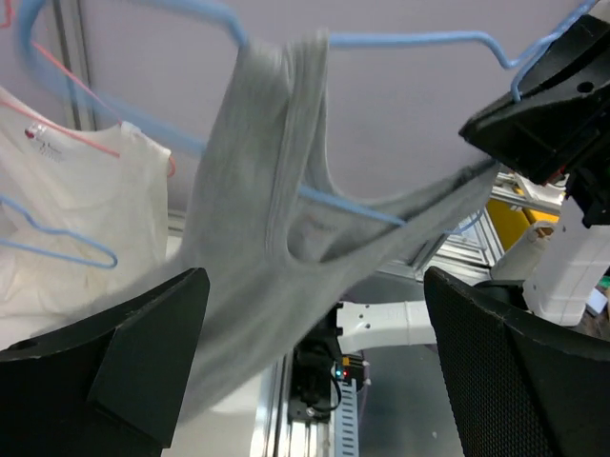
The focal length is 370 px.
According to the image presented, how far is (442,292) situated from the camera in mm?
128

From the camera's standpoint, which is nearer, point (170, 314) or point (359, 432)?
point (170, 314)

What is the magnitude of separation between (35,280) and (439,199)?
0.658 m

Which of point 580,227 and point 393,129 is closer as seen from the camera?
point 580,227

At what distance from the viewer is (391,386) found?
0.680m

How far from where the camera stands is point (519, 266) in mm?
872

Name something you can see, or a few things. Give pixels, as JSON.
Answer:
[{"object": "hanger", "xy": [400, 40]}]

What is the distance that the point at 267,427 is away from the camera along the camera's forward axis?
0.574 meters

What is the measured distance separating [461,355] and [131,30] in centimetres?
62.6

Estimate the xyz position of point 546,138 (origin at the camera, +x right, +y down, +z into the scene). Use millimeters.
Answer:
(160, -61, 249)

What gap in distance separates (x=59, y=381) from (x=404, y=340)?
52.9cm

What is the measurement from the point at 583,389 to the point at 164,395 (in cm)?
10.3

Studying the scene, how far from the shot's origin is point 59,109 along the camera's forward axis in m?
0.663

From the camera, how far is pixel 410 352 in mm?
740

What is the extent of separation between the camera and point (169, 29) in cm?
54.4

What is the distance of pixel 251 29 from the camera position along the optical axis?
52.6cm

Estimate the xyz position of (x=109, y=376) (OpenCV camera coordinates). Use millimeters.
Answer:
(-44, 32, 81)

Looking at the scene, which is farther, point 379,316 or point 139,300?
point 379,316
